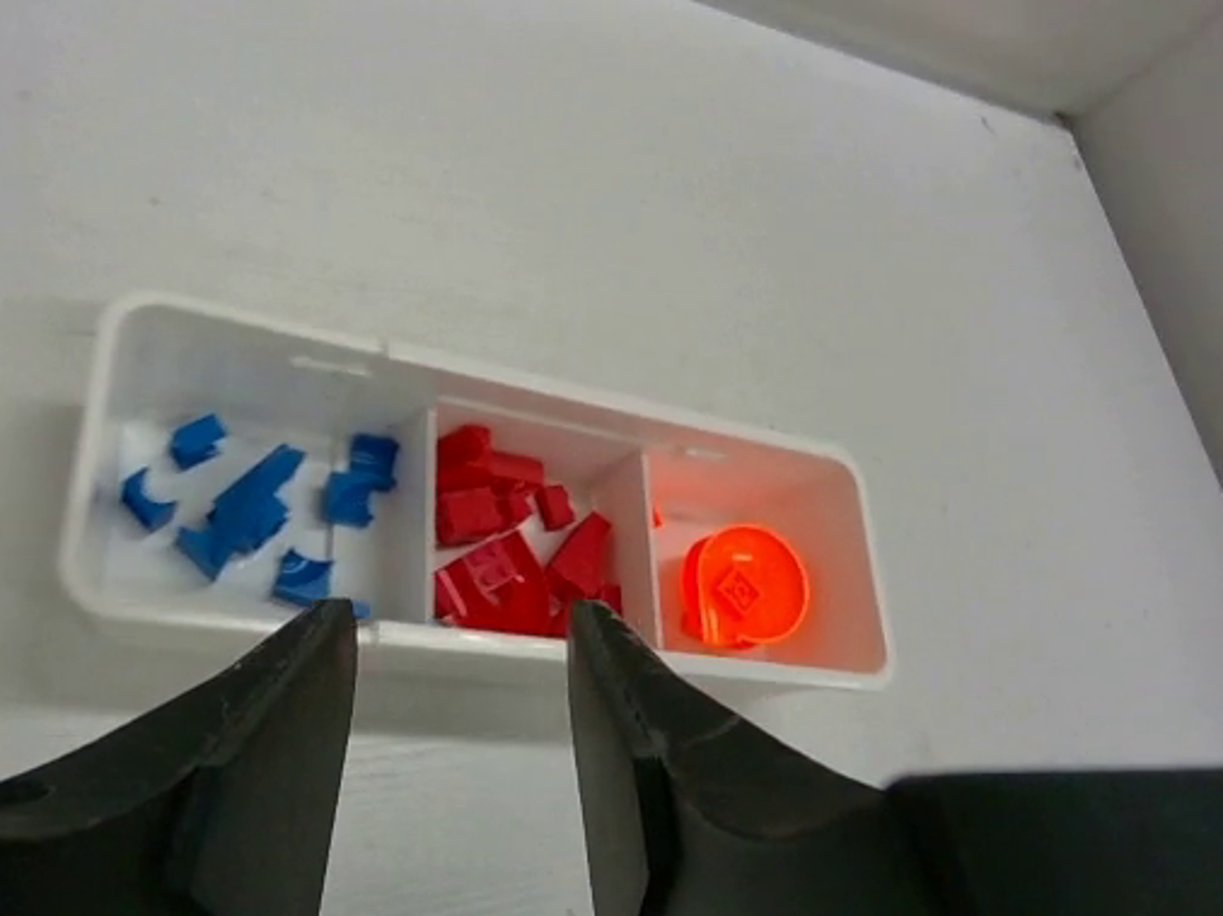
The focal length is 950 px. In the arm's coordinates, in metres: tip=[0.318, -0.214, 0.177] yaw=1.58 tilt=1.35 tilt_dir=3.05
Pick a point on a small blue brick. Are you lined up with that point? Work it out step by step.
Small blue brick: at (153, 513)
Where the gripper would land, going straight down: (258, 789)
Offset right in the image ≈ -0.044 m
Offset up in the image ≈ 0.079 m
Image right, in the arm's axes = (cos(yaw), sin(yaw)) = (cos(1.58), sin(1.58)) = (-0.009, 1.000)
Image up, in the arm's axes = (-sin(yaw), cos(yaw)) = (-1.000, -0.009)
Move = offset right × image right + offset up × image up = -0.044 × (-0.009, 1.000) + 0.079 × (-1.000, -0.009) = (-0.079, -0.045) m
Target = tip + move = (0.318, -0.214) + (-0.079, -0.045) = (0.239, -0.259) m
Length of the move = √((-0.079)² + (-0.045)²) = 0.091 m
Lined up (within 0.02 m)? 0.091 ≥ 0.02, so no
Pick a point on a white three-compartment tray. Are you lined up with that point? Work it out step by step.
White three-compartment tray: at (180, 358)
Where the gripper would land, going straight down: (258, 789)
Offset right in the image ≈ -0.045 m
Offset up in the image ≈ 0.122 m
Image right, in the arm's axes = (cos(yaw), sin(yaw)) = (cos(1.58), sin(1.58)) = (-0.009, 1.000)
Image up, in the arm's axes = (-sin(yaw), cos(yaw)) = (-1.000, -0.009)
Move = offset right × image right + offset up × image up = -0.045 × (-0.009, 1.000) + 0.122 × (-1.000, -0.009) = (-0.122, -0.046) m
Target = tip + move = (0.318, -0.214) + (-0.122, -0.046) = (0.196, -0.260) m
Length of the move = √((-0.122)² + (-0.046)²) = 0.130 m
Lined up (within 0.02 m)? 0.130 ≥ 0.02, so no
